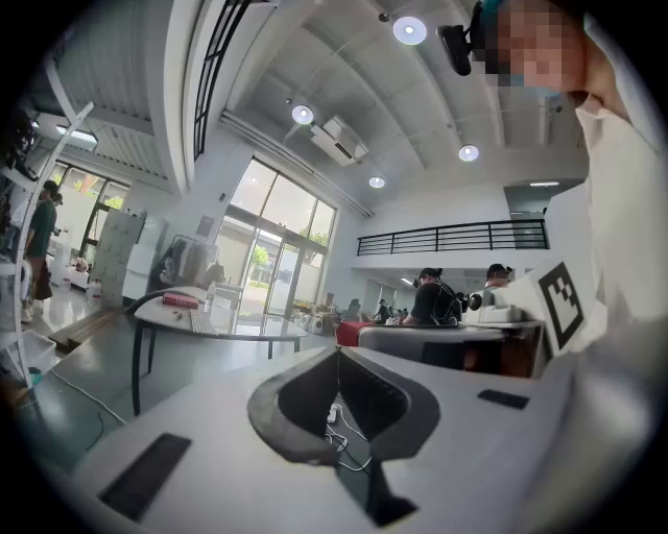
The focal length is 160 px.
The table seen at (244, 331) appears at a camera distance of 0.87 m.
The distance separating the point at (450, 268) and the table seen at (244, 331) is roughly 4.74 m.
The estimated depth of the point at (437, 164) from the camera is 4.48 m.
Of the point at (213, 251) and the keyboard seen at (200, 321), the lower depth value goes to the keyboard seen at (200, 321).
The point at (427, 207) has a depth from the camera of 4.79 m.
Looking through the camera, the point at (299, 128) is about 4.08 m away.
